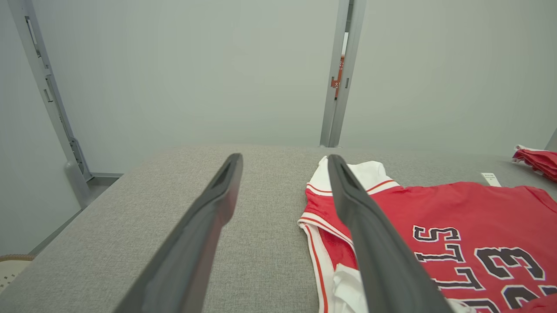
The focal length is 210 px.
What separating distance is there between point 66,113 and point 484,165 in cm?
134.1

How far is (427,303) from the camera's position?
0.05 metres

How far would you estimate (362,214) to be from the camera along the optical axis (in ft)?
0.24

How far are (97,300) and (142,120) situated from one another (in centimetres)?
73.7

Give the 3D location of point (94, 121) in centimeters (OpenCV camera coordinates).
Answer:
(-70.8, -10.8, 79.5)

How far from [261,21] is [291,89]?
235 millimetres

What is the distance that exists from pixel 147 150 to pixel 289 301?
852 mm

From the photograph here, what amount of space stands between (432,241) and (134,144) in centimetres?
97.4

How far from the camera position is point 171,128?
81.2cm

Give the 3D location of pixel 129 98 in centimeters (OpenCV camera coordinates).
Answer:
(-54.2, -18.8, 75.9)

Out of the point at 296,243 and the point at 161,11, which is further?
the point at 161,11

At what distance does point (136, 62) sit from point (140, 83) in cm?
7.1

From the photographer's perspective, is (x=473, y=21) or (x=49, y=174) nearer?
(x=49, y=174)

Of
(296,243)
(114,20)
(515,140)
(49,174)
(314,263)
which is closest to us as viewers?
(314,263)

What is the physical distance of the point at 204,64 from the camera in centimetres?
71.5

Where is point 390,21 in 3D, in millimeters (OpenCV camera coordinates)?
(361, -415, 665)

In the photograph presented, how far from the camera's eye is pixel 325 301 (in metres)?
0.20

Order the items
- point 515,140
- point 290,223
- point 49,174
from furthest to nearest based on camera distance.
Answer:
point 515,140
point 49,174
point 290,223

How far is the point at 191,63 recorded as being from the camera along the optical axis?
0.71 m

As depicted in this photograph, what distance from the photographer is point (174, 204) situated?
31.6 centimetres

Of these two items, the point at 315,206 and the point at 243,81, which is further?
the point at 243,81

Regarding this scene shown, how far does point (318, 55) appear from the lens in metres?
0.71

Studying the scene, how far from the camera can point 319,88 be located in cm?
75.6
